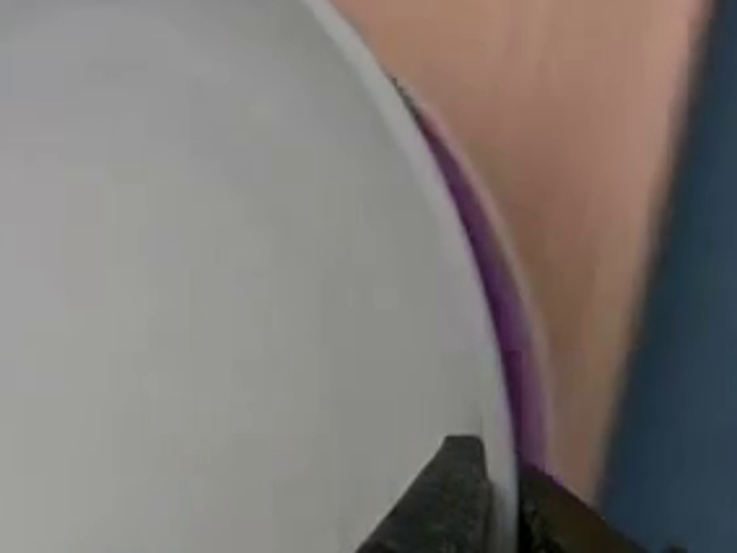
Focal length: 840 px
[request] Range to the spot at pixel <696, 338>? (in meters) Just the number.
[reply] 0.193
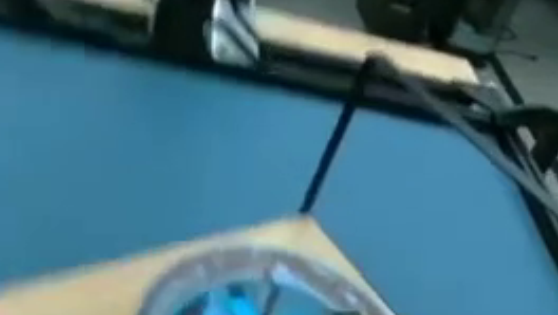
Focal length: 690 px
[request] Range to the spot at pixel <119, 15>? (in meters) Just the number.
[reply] 0.699
